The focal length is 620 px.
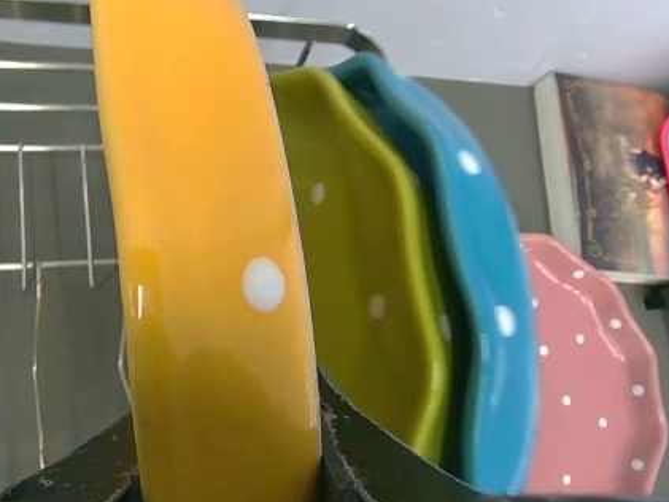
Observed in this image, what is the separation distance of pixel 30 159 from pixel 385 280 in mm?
233

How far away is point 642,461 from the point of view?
396mm

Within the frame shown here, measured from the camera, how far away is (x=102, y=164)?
12.89 inches

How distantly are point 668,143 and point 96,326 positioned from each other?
40.9 centimetres

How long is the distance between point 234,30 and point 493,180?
101 mm

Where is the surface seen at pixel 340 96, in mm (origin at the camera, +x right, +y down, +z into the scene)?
(2, -45, 187)

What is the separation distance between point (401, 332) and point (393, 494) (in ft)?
0.29

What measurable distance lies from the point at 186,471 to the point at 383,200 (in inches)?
4.23

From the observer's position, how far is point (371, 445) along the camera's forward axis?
91 millimetres

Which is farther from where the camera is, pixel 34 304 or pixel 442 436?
pixel 34 304

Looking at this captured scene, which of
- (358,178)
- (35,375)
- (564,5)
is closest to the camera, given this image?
(358,178)

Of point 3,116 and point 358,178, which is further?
point 3,116

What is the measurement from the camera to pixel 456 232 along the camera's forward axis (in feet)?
0.51

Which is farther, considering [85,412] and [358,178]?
[85,412]

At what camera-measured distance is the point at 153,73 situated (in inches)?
3.09

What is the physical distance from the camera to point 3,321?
0.29 m

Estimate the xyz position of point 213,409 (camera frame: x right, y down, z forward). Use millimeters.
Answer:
(-15, 19, 74)

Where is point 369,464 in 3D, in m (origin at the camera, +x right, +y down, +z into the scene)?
(0.005, 0.029, 0.084)

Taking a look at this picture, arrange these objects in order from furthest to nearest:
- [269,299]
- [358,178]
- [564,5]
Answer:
[564,5]
[358,178]
[269,299]

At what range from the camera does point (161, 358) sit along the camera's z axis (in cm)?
7.2

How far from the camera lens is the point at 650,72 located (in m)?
0.48

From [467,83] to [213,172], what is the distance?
0.41 metres

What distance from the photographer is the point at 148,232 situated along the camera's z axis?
0.239 feet
